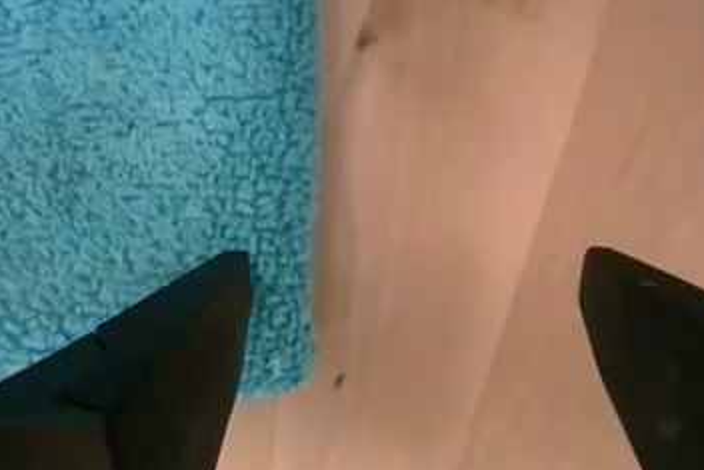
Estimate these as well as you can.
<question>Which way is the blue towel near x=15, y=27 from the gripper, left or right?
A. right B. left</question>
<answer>B</answer>
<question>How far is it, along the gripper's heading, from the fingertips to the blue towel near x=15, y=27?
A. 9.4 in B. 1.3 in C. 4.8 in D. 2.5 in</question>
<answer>B</answer>
